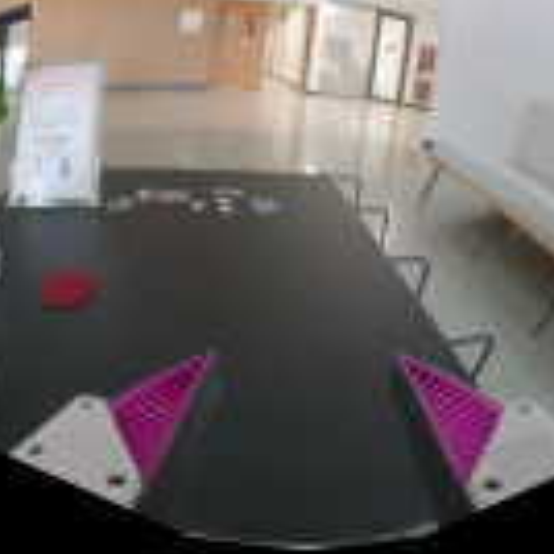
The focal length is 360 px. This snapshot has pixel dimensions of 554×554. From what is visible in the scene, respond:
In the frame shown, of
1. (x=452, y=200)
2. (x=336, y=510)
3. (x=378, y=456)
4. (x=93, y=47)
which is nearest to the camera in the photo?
(x=336, y=510)

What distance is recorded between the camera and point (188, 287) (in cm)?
50.2

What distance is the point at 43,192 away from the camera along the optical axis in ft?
2.148

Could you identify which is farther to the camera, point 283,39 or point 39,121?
point 283,39

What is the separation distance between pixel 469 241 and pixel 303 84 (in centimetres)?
561.5

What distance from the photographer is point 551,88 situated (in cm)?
157.9

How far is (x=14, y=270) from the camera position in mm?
466

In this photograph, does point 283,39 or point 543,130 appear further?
point 283,39

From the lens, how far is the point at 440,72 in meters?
2.906

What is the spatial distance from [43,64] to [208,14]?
6492 millimetres

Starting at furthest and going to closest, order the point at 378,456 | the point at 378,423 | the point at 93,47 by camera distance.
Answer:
the point at 93,47 > the point at 378,423 > the point at 378,456

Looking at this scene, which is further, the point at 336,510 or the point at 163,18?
the point at 163,18

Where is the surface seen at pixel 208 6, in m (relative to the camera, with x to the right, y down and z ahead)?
(-1.406, -4.929, 5.253)

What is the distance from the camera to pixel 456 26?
2480 millimetres

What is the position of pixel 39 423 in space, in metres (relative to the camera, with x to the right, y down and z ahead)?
(-0.234, 0.154, 0.270)

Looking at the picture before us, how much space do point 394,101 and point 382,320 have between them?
22.592 ft

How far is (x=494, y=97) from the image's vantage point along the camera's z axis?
2.192 meters

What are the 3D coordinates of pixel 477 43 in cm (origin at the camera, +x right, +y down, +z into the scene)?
(170.5, -194.5, 225.2)

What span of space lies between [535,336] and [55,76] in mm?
1617

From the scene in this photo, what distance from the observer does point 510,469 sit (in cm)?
6.7

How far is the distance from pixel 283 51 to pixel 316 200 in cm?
659.3

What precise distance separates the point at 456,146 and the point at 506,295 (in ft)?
2.914

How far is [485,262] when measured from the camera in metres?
1.507
